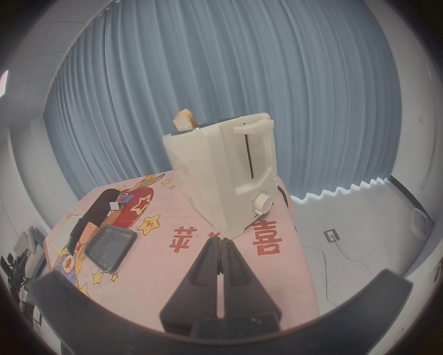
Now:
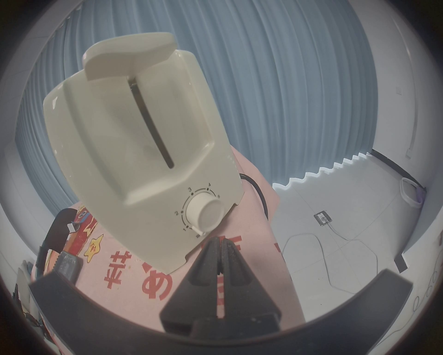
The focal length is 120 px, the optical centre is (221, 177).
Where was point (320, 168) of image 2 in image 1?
[338, 188]
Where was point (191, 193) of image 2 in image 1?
[259, 192]
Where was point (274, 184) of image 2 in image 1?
[292, 197]
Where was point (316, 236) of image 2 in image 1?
[322, 251]
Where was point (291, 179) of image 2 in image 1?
[308, 194]
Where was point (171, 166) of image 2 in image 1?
[252, 177]
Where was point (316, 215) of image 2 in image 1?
[326, 232]
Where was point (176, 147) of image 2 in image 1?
[257, 168]
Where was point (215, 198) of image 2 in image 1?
[270, 197]
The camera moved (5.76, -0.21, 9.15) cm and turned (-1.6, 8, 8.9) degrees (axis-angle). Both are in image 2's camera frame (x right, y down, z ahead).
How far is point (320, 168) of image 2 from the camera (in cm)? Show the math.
Same point in image 1: (338, 188)
Lens distortion: too large to triangulate
Depth by eye ~ 111.9 cm
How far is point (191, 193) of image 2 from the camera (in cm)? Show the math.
Same point in image 1: (259, 192)
Lens distortion: small
Corrected for the turn = (259, 192) rotated by (1.6, -8, -8.9) degrees = (243, 184)
Shift in x = 243 - 191 = 52 px
Pixels from centre = 243 - 221 = 22 px
Depth = (focal length * move right - pixels from centre * move ahead) / shift = (120 * 5.76 - 22 * 9.15) / 52 = (691.2 - 201.3) / 52 = 489.9 / 52 = 9.4 cm
